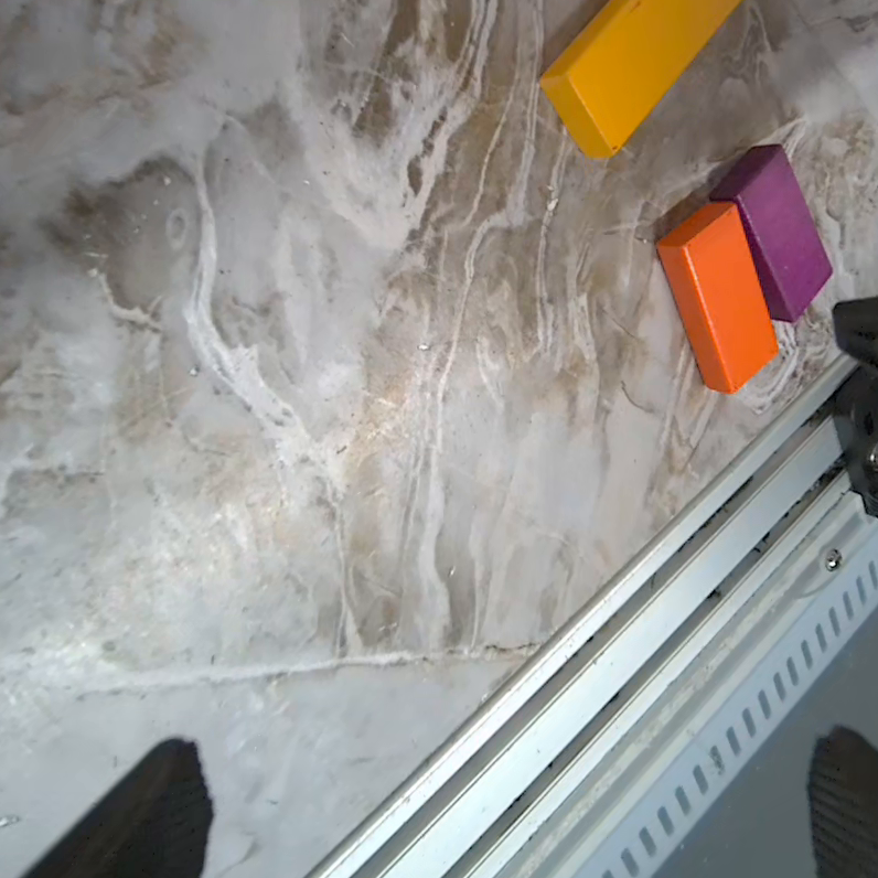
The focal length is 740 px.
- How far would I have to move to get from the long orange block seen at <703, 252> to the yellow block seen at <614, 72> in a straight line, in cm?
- About 6.8 centimeters.
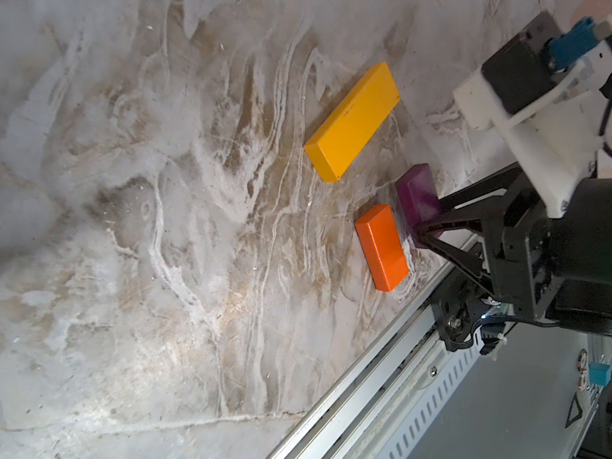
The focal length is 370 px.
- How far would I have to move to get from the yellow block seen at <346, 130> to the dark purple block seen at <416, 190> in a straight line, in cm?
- About 7.8 centimeters.
